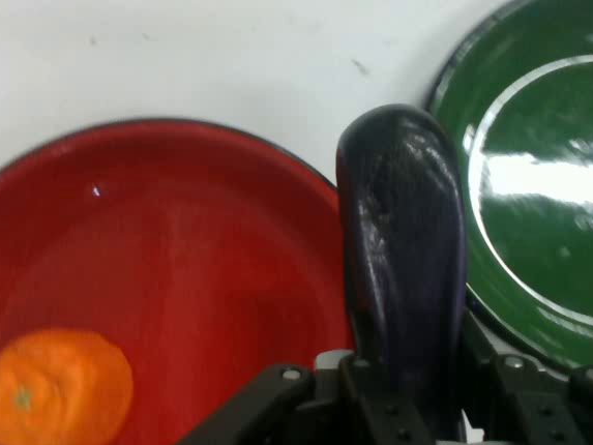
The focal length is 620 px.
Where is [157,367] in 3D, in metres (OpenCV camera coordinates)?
(-0.070, 0.074, 0.318)

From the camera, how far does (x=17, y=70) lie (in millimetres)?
359

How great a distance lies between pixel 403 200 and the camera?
16.0cm

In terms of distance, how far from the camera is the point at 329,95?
35.0 cm

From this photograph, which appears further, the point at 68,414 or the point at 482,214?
the point at 482,214

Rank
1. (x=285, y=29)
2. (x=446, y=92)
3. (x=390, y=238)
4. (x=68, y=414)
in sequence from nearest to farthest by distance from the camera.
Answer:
(x=390, y=238)
(x=68, y=414)
(x=446, y=92)
(x=285, y=29)

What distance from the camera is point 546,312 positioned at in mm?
315

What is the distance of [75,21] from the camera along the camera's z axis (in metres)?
0.36

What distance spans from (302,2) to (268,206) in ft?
0.41

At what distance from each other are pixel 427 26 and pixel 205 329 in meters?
0.21

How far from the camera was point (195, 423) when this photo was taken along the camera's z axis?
0.31 meters

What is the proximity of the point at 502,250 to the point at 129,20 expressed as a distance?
0.798ft

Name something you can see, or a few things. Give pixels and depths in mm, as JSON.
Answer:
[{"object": "orange", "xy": [54, 394], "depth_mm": 266}]

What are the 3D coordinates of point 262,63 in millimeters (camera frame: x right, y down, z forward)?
(-19, -90, 355)

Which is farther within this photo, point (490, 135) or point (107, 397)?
point (490, 135)

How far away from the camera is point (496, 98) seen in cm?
33.4

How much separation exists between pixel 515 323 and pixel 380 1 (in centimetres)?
19.3

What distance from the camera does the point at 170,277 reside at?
1.077ft
